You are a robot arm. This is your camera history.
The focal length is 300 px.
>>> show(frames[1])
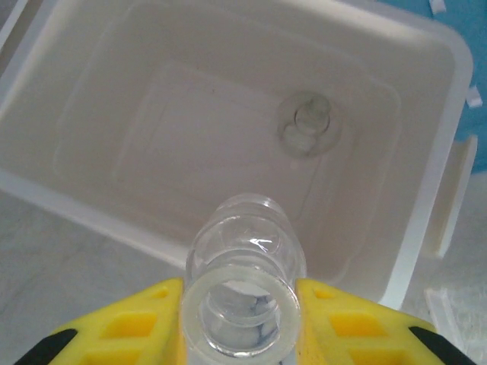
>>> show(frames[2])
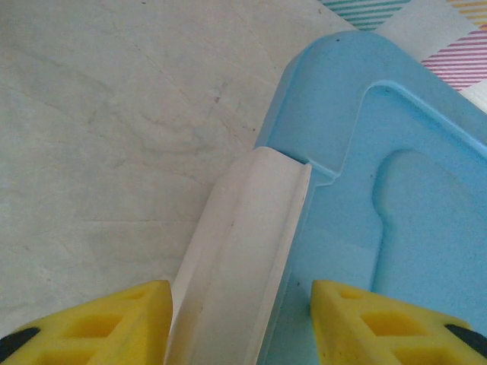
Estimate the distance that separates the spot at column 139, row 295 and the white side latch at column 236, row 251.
0.030 meters
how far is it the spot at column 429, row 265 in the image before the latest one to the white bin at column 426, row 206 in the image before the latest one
0.209 meters
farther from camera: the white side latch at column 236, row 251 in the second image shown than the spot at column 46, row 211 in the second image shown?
no
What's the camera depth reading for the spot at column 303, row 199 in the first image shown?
0.374 meters
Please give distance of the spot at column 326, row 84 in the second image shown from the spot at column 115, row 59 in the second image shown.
0.208 meters
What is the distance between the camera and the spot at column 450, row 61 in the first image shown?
0.220 meters
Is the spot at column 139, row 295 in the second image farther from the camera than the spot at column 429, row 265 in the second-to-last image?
no
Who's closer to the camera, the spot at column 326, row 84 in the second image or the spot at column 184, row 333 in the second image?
the spot at column 184, row 333 in the second image
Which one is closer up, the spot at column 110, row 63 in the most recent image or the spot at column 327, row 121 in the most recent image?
the spot at column 327, row 121 in the most recent image
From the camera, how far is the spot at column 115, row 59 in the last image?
0.255 meters
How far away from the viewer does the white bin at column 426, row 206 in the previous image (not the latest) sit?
0.204 meters
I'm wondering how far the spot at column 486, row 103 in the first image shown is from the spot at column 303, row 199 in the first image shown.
0.274 meters
